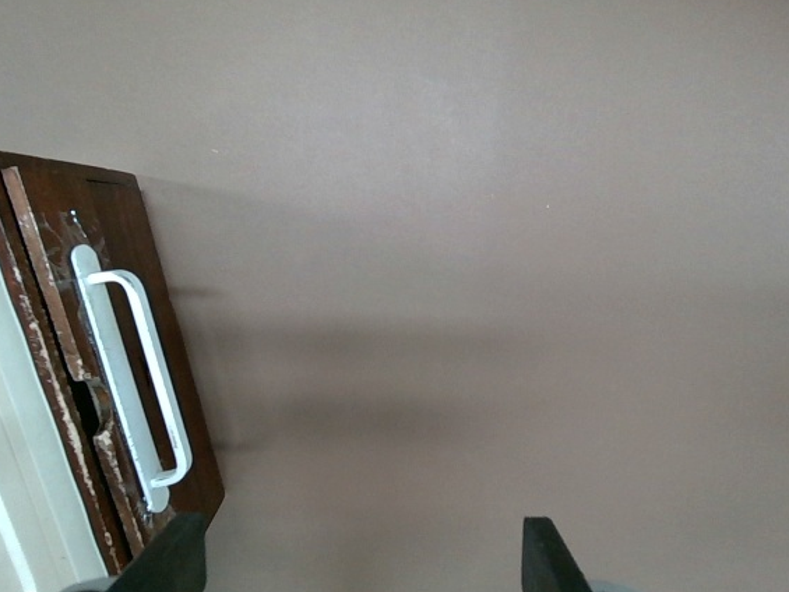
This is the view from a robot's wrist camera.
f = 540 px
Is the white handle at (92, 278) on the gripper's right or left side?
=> left
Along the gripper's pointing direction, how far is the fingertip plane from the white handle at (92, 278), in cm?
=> 23.1
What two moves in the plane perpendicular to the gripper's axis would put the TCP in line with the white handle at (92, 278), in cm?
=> left 20.4 / up 4.8
